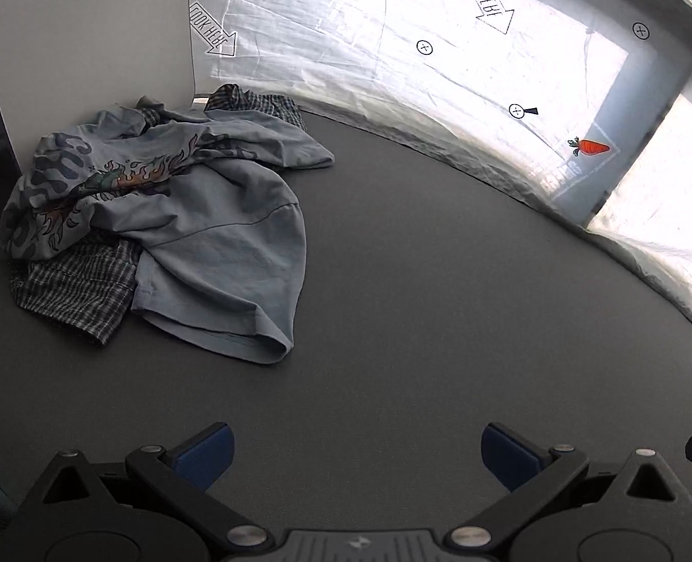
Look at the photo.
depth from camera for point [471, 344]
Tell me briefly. 41.2 centimetres from the camera.
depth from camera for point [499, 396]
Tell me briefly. 37.5 centimetres from the camera.
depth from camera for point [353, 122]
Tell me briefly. 69.9 centimetres from the camera.
